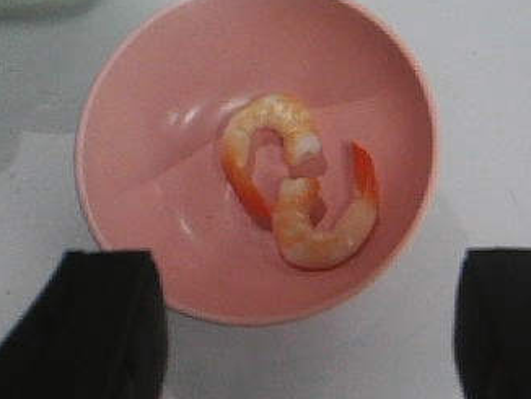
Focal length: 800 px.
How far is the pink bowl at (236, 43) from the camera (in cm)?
30.8
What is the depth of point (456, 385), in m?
0.31
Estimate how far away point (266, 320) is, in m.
0.27
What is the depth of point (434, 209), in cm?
33.9
